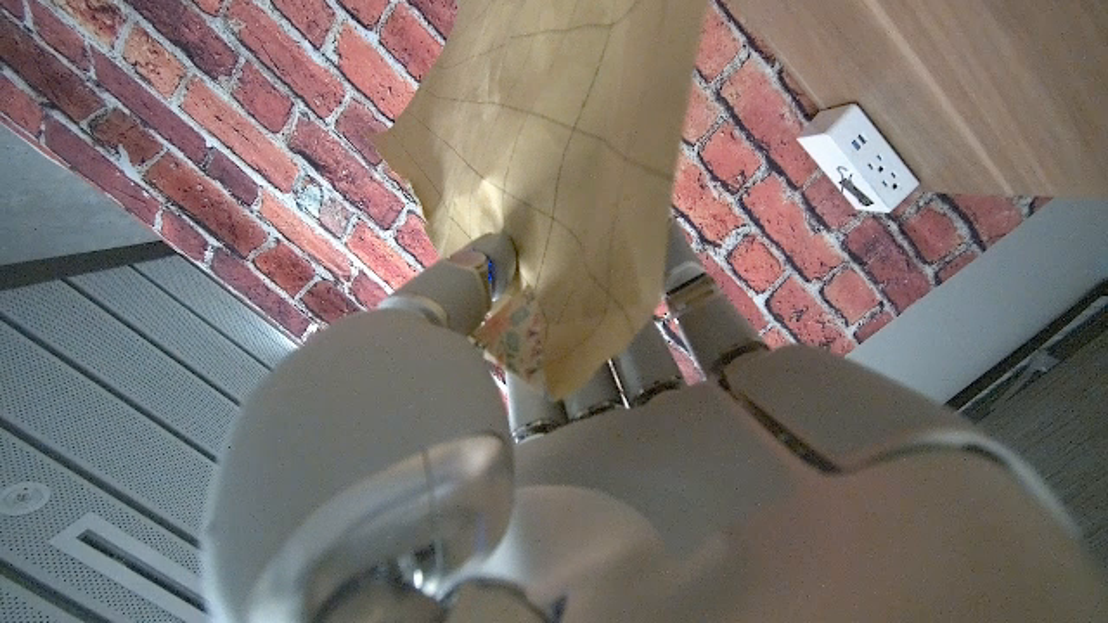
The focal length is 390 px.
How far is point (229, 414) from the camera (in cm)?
126.7
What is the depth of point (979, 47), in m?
0.33
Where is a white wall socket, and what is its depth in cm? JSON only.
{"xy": [861, 153], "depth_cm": 49.4}
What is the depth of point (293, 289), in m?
0.68
